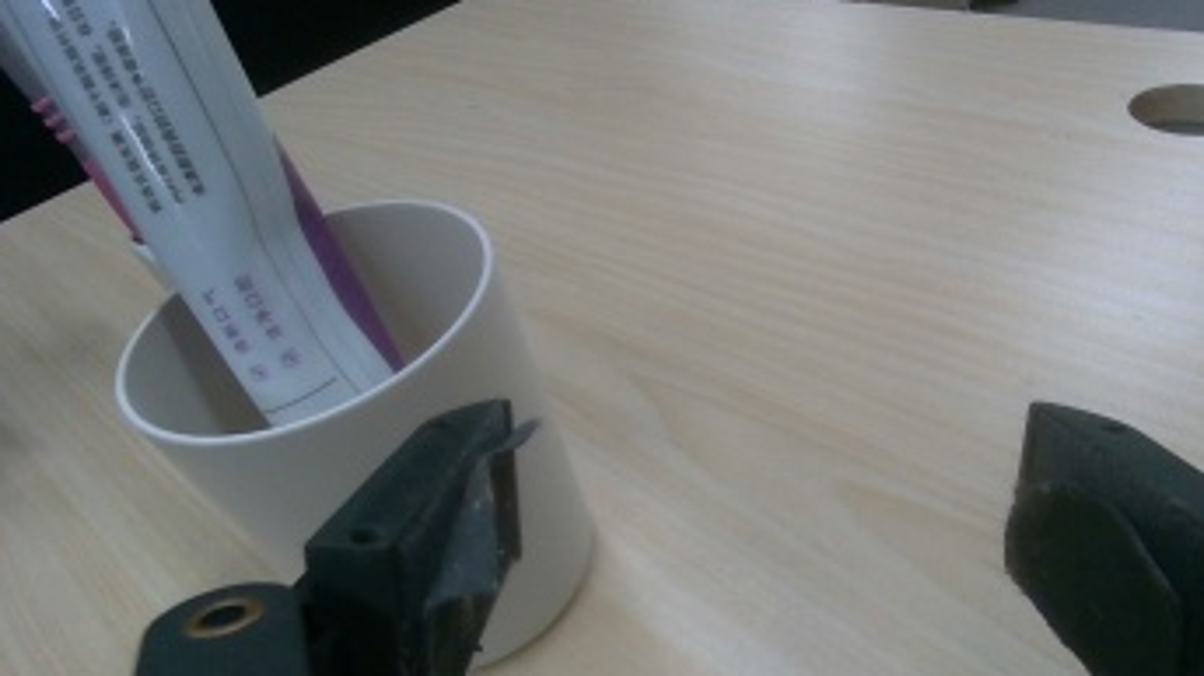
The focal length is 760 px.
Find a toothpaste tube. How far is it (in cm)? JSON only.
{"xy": [120, 40], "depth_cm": 13.2}
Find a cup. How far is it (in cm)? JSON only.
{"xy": [278, 474], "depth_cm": 13.4}
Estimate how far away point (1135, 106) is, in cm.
34.9
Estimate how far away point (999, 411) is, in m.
0.23
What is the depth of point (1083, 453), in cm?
8.5
